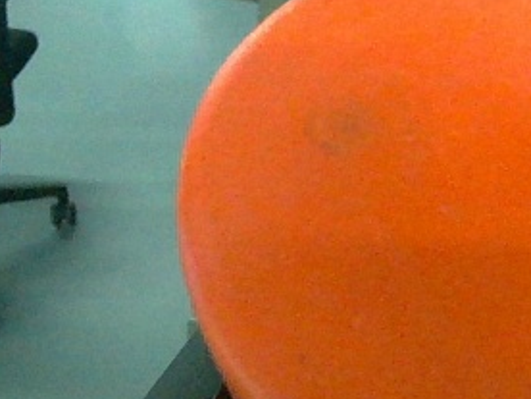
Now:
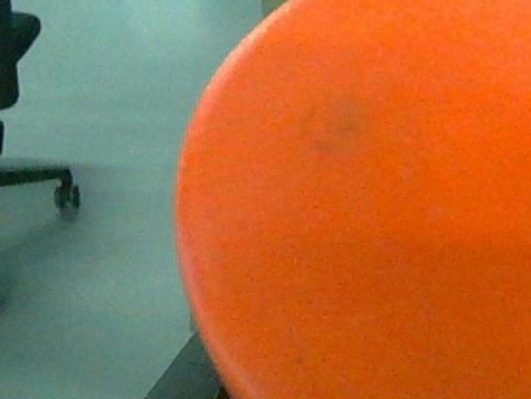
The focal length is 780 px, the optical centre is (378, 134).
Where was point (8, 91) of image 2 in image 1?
[4, 108]
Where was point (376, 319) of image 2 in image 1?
moved
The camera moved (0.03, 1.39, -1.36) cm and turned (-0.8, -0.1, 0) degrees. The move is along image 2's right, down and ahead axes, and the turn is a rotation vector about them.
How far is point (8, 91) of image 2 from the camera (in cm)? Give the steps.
Match in image 1: (4, 108)
Lens distortion: small
Without the rotation = (4, 108) rotated by (0.8, 0.1, 0) degrees = (5, 97)
Parallax in y = 97 - 91 = 6 px, too small to triangulate
Estimated depth ≈ 149.5 cm
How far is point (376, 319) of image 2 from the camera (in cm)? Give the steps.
Match in image 1: it moved, so can't triangulate
Estimated depth ≈ 6.3 cm
